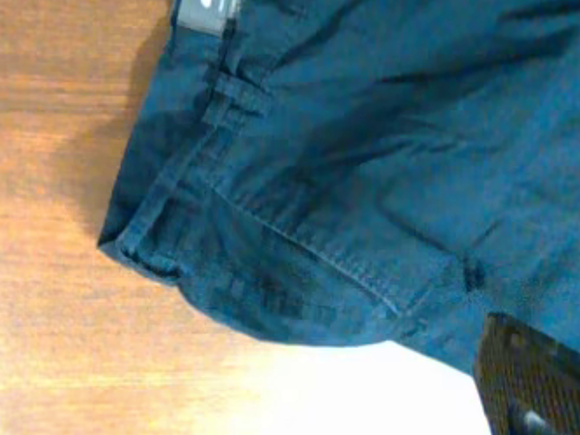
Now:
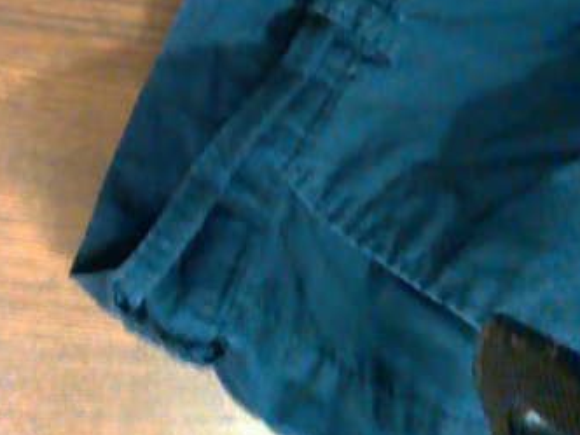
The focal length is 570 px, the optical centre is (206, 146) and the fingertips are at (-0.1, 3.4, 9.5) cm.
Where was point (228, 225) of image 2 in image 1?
[177, 209]
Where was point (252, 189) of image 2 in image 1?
[189, 190]
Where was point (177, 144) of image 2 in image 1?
[149, 169]
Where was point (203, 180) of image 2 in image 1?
[161, 186]
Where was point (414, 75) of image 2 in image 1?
[280, 119]
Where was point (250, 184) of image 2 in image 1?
[188, 187]
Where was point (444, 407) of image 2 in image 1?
[303, 299]
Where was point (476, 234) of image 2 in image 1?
[316, 205]
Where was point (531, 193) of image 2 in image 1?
[347, 179]
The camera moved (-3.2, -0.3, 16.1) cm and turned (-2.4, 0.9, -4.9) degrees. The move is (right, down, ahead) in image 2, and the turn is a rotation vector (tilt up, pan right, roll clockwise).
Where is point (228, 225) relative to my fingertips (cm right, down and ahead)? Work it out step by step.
Same point in image 1: (177, 209)
Lens distortion: small
Without the rotation = (177, 209) rotated by (2.4, -0.9, 4.9) degrees = (164, 182)
Shift in x = 164 - 228 = -64 px
Pixels from centre = 164 - 206 = -42 px
Depth = (focal length × move right - pixels from centre × move ahead) / shift = (570 × (-3.2) - (-42) × 16.1) / (-64) = (-1824 - (-676.2)) / (-64) = -1147.8 / (-64) = 17.9 cm
Right of the camera = (x - centre x) × depth / focal length = (228 - 206) × 17.9 / 570 = 0.7 cm
Down from the camera = (y - centre y) × depth / focal length = (225 - 146) × 17.9 / 570 = 2.5 cm
From the fingertips = (right, down, depth) - fingertips = (0.7, 2.5, 17.9) - (-0.1, 3.4, 9.5) = (0.8, -0.9, 8.4) cm
Is that point where the fingertips would close? no
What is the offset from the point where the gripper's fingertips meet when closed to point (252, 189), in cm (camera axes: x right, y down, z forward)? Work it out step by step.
Same point in image 1: (189, 190)
Lens distortion: small
Without the rotation = (189, 190) rotated by (2.4, -0.9, 4.9) degrees = (177, 164)
Shift in x = 177 - 252 = -75 px
Pixels from centre = 177 - 206 = -29 px
Depth = (focal length × move right - pixels from centre × move ahead) / shift = (570 × (-3.2) - (-29) × 16.1) / (-75) = (-1824 - (-466.9)) / (-75) = -1357.1 / (-75) = 18.1 cm
Right of the camera = (x - centre x) × depth / focal length = (252 - 206) × 18.1 / 570 = 1.5 cm
Down from the camera = (y - centre y) × depth / focal length = (189 - 146) × 18.1 / 570 = 1.4 cm
From the fingertips = (right, down, depth) - fingertips = (1.5, 1.4, 18.1) - (-0.1, 3.4, 9.5) = (1.6, -2.0, 8.6) cm
Is that point where the fingertips would close? no
